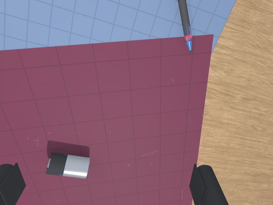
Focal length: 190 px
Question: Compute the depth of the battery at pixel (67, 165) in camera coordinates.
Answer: 29.8 cm

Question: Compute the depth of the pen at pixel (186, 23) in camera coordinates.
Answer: 24.5 cm

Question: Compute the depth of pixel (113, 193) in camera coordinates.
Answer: 38.1 cm

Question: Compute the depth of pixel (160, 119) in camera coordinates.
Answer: 31.8 cm

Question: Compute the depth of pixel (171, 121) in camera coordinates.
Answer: 32.3 cm

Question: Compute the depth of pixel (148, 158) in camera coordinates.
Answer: 35.3 cm

